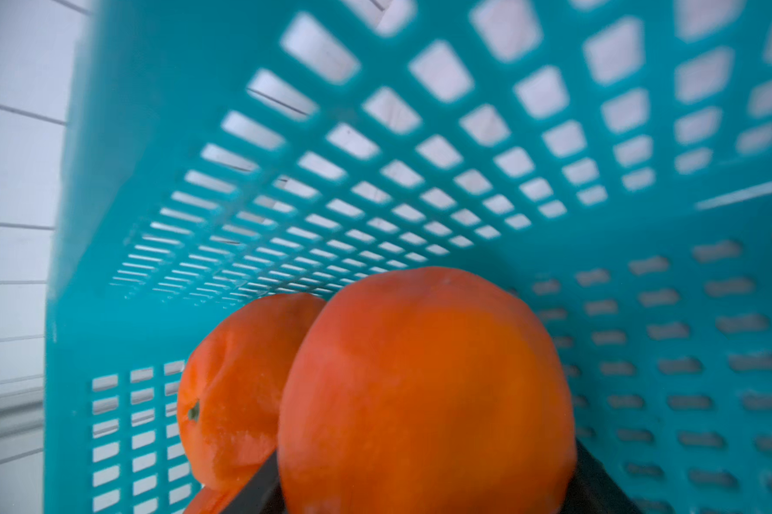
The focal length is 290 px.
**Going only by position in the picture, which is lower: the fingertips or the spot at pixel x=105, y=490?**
the spot at pixel x=105, y=490

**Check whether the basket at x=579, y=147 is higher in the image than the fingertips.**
yes

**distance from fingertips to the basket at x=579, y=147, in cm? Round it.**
roughly 9 cm

